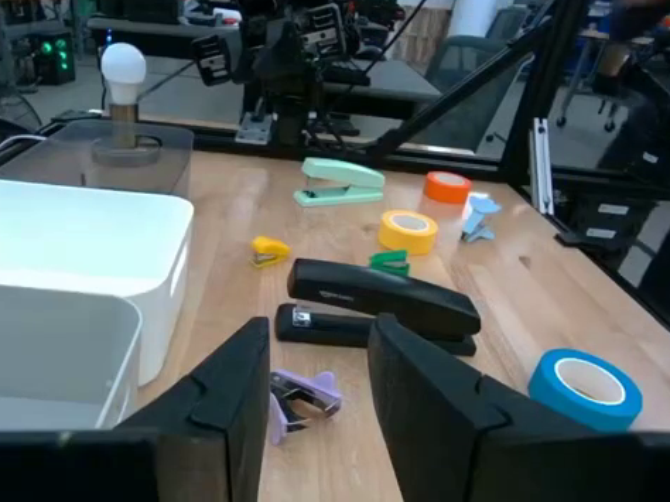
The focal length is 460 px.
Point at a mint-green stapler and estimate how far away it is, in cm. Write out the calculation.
Position in the image: (362, 190)
Edge pixels: (339, 160), (339, 204)
Span in the image = 204 − 160 = 44 px
Real span ≈ 5.5 cm
Depth = focal length × real span ÷ span in the image = 460 × 5.5 ÷ 44 = 57.5 cm
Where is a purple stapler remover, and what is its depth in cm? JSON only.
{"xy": [293, 388], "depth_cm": 28.6}
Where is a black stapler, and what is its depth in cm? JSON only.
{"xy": [434, 310], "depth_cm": 33.5}
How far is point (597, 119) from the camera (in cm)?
466.9
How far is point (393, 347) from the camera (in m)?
0.088
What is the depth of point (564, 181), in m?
0.706
